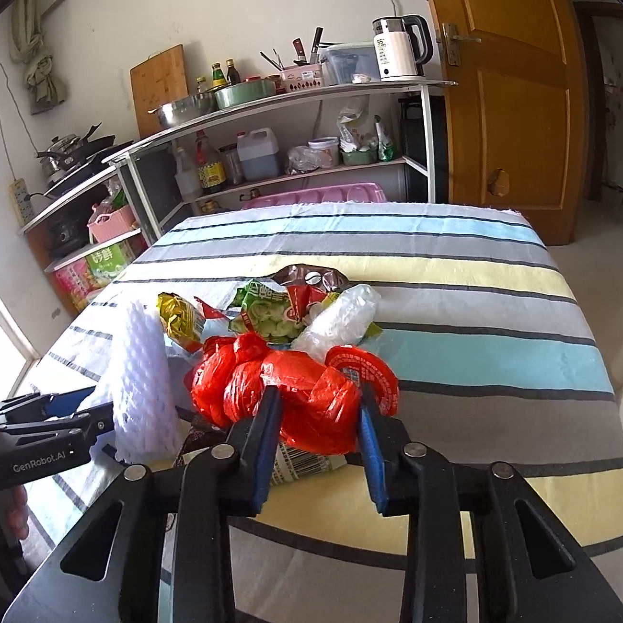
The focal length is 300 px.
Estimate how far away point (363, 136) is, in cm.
100.3
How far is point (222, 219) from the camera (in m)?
0.47
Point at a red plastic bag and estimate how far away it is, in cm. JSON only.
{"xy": [297, 388], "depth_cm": 11.3}
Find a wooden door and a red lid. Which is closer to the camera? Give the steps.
Wooden door: at (509, 120), depth ≈ 74.8 cm
Red lid: at (365, 374), depth ≈ 13.1 cm
Compare the depths: 13.1 < 74.8
Closer: red lid
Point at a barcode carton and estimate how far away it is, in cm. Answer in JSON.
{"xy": [303, 465], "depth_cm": 13.7}
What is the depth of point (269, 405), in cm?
10.1
